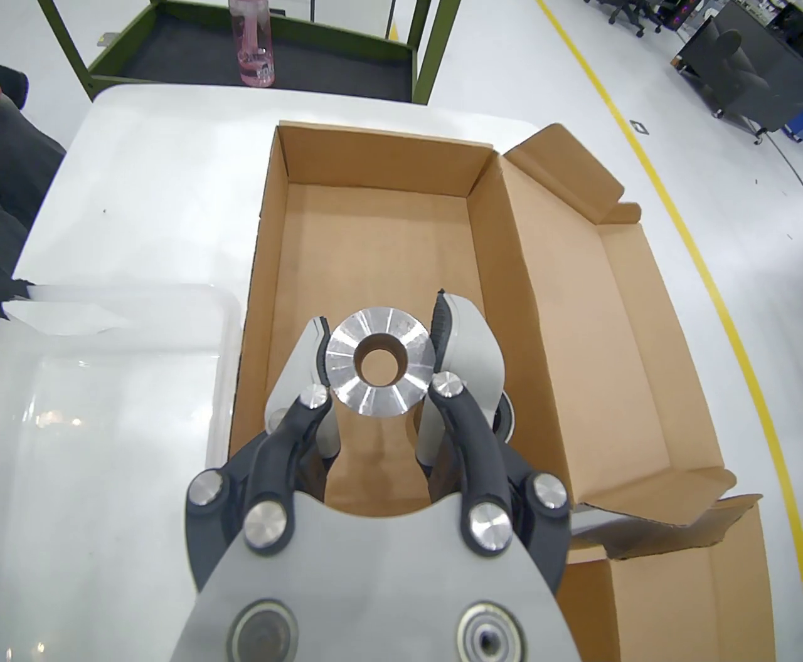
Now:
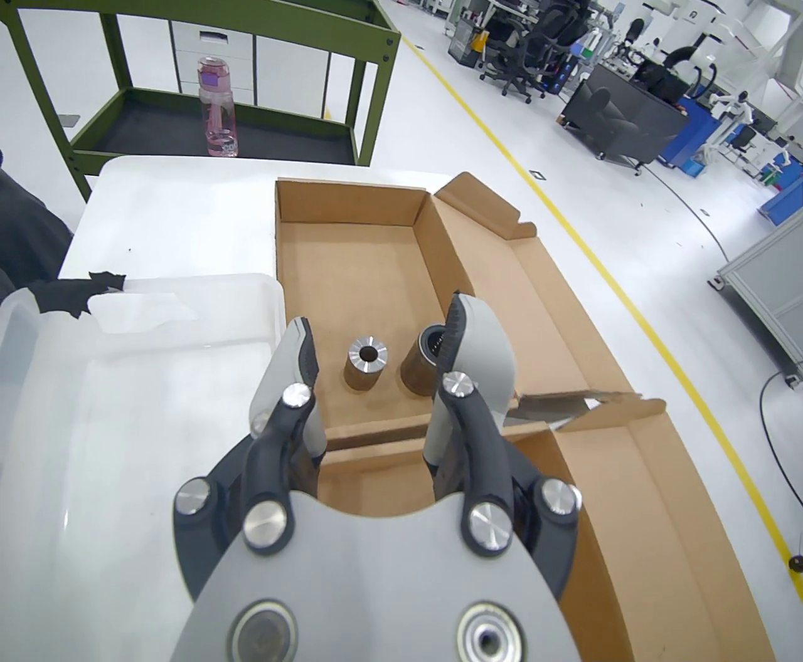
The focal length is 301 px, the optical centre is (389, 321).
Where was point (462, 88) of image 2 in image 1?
[561, 9]
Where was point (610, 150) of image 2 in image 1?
[730, 108]
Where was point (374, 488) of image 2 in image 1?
hidden
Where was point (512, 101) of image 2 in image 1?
[620, 31]
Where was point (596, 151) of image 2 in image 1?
[713, 106]
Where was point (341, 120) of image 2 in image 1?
[403, 40]
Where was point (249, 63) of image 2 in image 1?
out of view
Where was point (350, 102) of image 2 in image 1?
[415, 16]
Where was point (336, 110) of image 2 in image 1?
[402, 26]
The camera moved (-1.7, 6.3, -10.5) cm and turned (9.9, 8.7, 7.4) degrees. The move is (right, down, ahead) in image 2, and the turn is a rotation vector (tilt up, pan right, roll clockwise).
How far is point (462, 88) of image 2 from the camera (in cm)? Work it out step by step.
In image 1: (561, 9)
Lens distortion: too large to triangulate
Depth by eye ≈ 293.9 cm
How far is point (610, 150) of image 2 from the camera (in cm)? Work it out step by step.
In image 1: (730, 108)
Lens distortion: too large to triangulate
Depth by eye ≈ 280.9 cm
